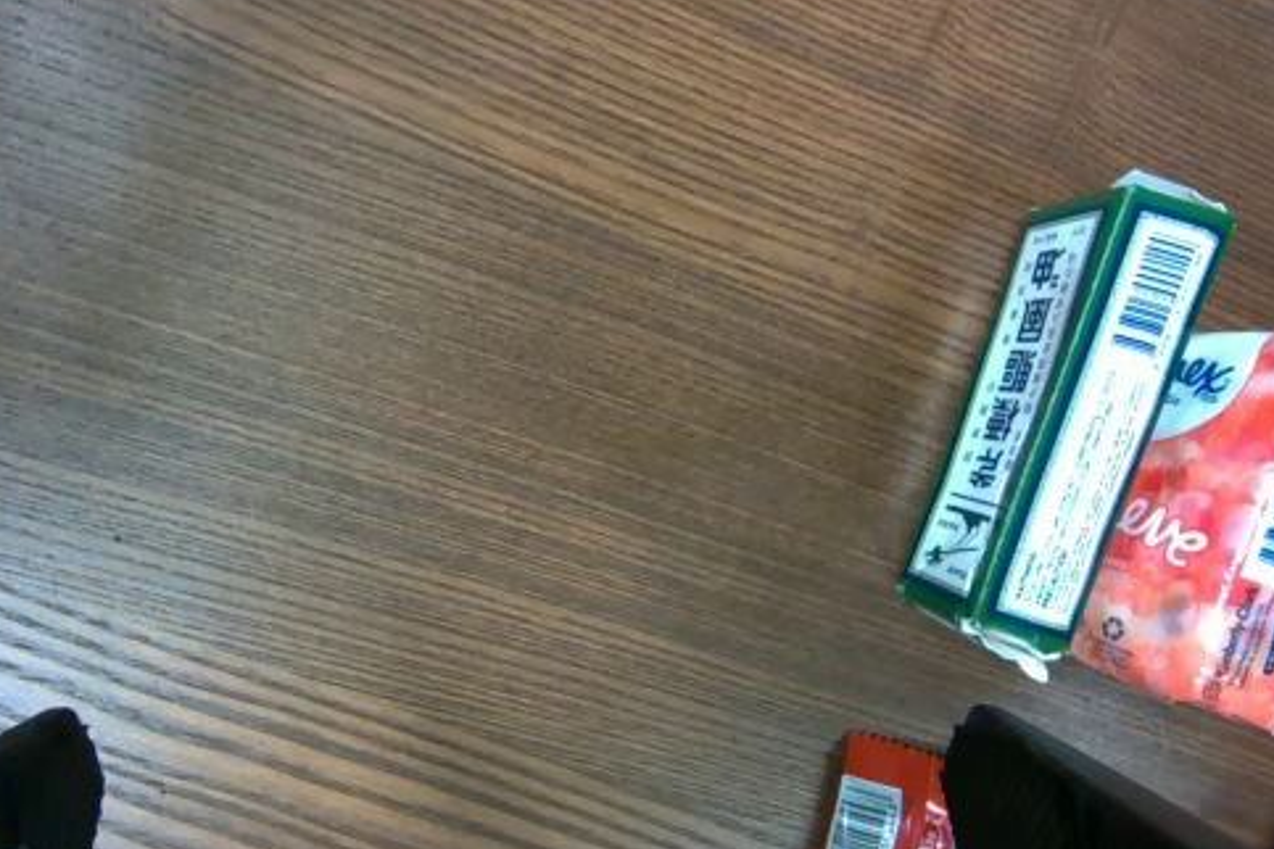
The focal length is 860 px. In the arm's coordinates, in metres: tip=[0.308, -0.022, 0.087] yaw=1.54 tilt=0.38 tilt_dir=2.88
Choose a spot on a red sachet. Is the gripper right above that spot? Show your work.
Red sachet: pixel (890, 834)
Going straight down, the gripper lands at: (481, 564)
Error right in the picture ≈ 0.099 m
Error up in the picture ≈ -0.065 m
Picture right, in the arm's axes = (cos(yaw), sin(yaw)) = (cos(1.54), sin(1.54)) = (0.031, 1.000)
Picture up, in the arm's axes = (-sin(yaw), cos(yaw)) = (-1.000, 0.031)
Move = error right * picture right + error up * picture up = 0.099 * (0.031, 1.000) + (-0.065) * (-1.000, 0.031) = (0.068, 0.097) m
Target = tip + move = (0.308, -0.022) + (0.068, 0.097) = (0.376, 0.075) m
Distance to move = sqrt(0.068^2 + 0.097^2) = 0.118 m
Lined up (within 0.02 m)? 0.118 >= 0.02, so no
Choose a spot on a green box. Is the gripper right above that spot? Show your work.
Green box: pixel (1119, 251)
Going straight down, the gripper lands at: (481, 564)
Error right in the picture ≈ 0.124 m
Error up in the picture ≈ 0.070 m
Picture right, in the arm's axes = (cos(yaw), sin(yaw)) = (cos(1.54), sin(1.54)) = (0.031, 1.000)
Picture up, in the arm's axes = (-sin(yaw), cos(yaw)) = (-1.000, 0.031)
Move = error right * picture right + error up * picture up = 0.124 * (0.031, 1.000) + 0.070 * (-1.000, 0.031) = (-0.066, 0.126) m
Target = tip + move = (0.308, -0.022) + (-0.066, 0.126) = (0.242, 0.104) m
Distance to move = sqrt((-0.066)^2 + 0.126^2) = 0.142 m
Lined up (within 0.02 m)? 0.142 >= 0.02, so no
